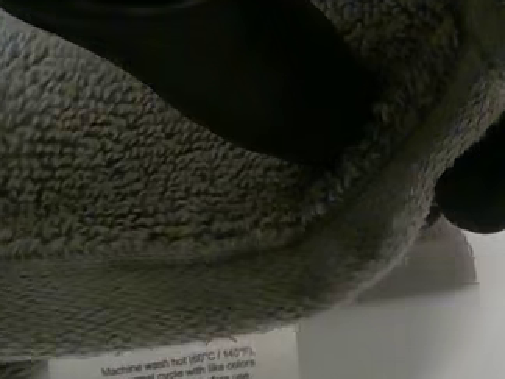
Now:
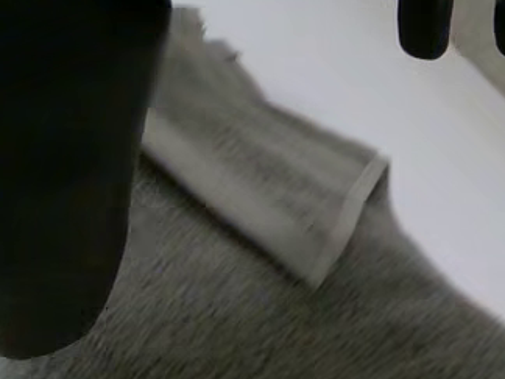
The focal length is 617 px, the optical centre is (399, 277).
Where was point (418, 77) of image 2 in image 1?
out of view
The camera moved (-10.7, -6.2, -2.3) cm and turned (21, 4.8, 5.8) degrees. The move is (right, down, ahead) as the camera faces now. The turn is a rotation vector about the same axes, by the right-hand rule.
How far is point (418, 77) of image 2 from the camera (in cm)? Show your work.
In image 1: out of view, so can't triangulate
Depth by eye ≈ 61.9 cm
